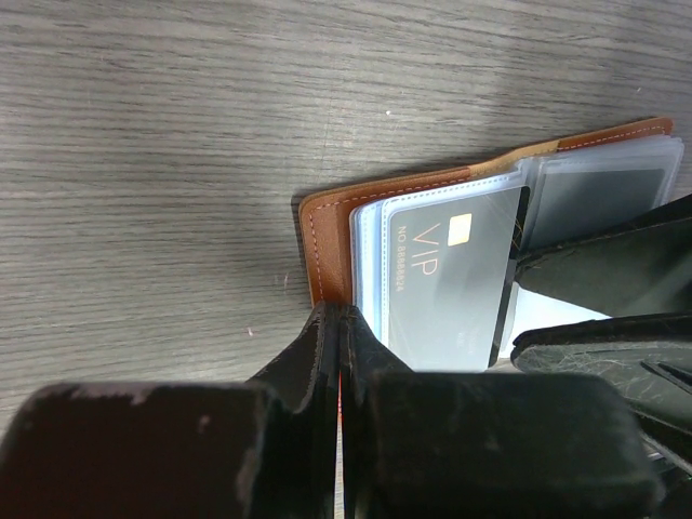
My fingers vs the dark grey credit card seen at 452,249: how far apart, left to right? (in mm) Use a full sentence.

To be in line with the dark grey credit card seen at 452,249, the fingertips should slide 41 mm right.

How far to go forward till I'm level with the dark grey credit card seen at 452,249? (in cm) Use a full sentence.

The remaining forward travel before the fingers are even with the dark grey credit card seen at 452,249 is 1.8 cm.

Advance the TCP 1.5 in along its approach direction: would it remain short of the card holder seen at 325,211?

no

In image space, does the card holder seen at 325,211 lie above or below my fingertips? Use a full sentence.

The card holder seen at 325,211 appears above the fingertips in the photo.

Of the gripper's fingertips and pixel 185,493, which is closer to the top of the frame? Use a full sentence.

The gripper's fingertips are nearer the top of the frame than pixel 185,493.

